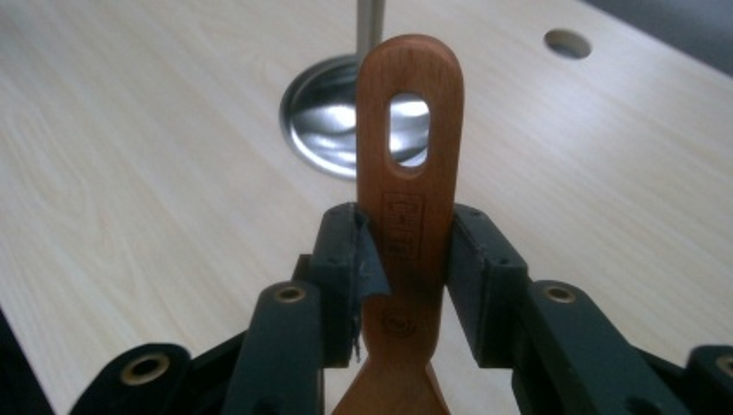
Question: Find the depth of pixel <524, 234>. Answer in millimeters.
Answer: Somewhere near 280 millimeters.

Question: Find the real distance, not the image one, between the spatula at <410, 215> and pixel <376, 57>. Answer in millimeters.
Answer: 37 millimeters or so.

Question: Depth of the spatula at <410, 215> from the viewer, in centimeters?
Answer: 9.3 centimeters or so.

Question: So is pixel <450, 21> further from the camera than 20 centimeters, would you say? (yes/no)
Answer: yes

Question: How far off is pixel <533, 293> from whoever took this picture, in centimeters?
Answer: Roughly 7.1 centimeters.

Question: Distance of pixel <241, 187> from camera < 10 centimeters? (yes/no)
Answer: no

